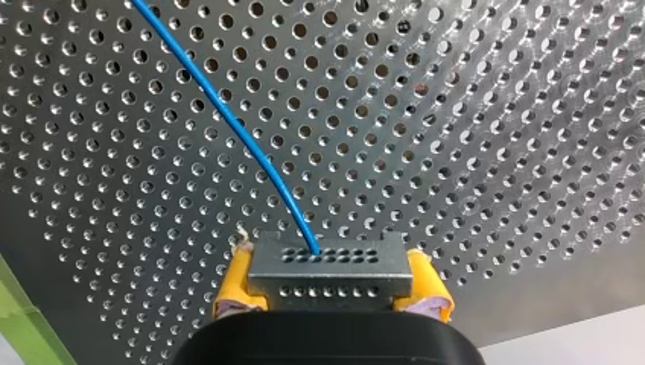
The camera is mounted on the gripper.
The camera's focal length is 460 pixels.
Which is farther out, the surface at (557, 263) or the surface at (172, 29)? The surface at (557, 263)
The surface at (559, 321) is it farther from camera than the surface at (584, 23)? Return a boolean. True
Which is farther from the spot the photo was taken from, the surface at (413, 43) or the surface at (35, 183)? The surface at (35, 183)
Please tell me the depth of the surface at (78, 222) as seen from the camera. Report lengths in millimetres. 340 mm
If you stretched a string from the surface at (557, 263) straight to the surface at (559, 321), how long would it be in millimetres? 54 mm
